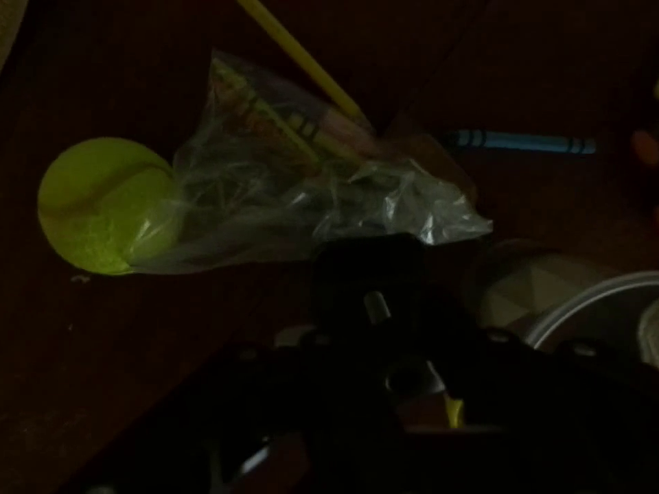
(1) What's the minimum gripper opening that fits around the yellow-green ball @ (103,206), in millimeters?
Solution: It's about 60 millimeters across.
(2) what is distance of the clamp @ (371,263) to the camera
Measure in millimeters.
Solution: Maybe 196 millimeters.
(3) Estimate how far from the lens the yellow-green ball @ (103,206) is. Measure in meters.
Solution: 0.214 meters or so.
